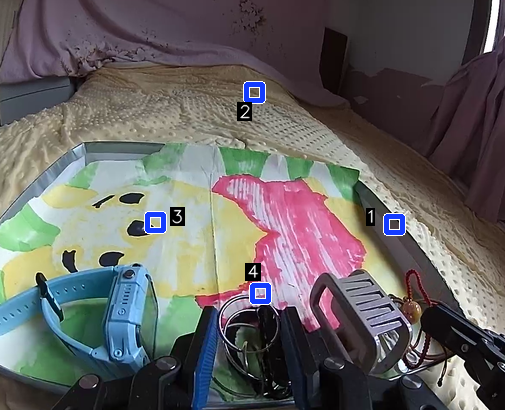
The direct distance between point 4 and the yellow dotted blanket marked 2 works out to 80.3cm.
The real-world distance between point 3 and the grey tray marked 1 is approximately 24.1cm.
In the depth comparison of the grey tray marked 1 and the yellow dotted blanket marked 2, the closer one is the grey tray.
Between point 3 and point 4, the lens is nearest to point 4.
